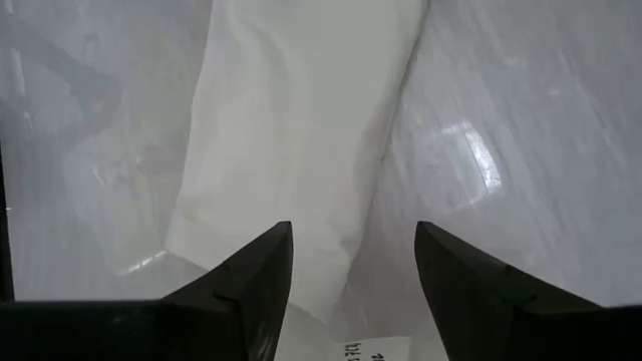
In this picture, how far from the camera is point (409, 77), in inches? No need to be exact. Point (409, 77) sits about 7 inches away.
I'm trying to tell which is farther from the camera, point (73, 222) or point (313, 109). Point (73, 222) sits farther back.
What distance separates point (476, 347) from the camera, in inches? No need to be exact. Depth: 3 inches.
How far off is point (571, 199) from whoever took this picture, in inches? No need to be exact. It's roughly 6 inches from the lens.
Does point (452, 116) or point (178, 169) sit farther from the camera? Point (178, 169) is deeper.
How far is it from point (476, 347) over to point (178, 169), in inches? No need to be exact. About 8 inches, straight-line.
